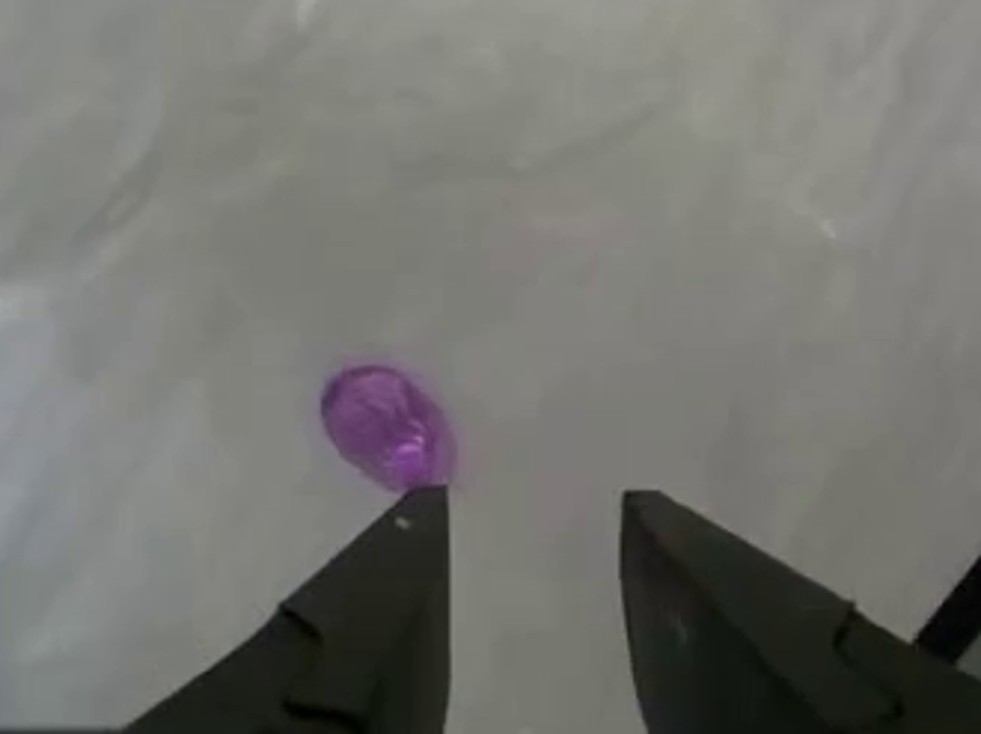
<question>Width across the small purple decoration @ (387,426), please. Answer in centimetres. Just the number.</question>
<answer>1.4</answer>
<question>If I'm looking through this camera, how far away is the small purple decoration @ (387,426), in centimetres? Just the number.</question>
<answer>14.0</answer>
